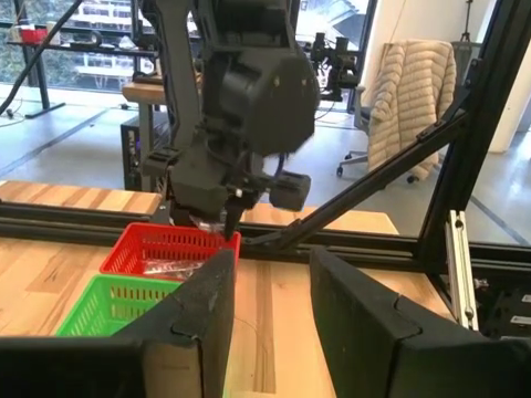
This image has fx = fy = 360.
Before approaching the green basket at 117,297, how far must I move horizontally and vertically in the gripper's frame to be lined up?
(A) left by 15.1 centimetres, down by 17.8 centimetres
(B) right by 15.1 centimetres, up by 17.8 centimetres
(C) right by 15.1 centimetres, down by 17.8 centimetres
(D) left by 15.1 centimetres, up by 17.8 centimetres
(A) left by 15.1 centimetres, down by 17.8 centimetres
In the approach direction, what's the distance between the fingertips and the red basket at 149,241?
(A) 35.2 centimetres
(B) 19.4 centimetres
(A) 35.2 centimetres
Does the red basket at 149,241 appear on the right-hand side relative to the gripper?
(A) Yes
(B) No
(B) No
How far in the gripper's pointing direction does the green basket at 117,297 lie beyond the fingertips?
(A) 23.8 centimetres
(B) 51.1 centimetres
(A) 23.8 centimetres
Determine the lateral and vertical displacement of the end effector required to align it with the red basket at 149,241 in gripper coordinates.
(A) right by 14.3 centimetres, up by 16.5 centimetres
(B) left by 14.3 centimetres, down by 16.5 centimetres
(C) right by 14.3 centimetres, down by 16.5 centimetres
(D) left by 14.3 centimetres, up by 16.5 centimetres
(B) left by 14.3 centimetres, down by 16.5 centimetres
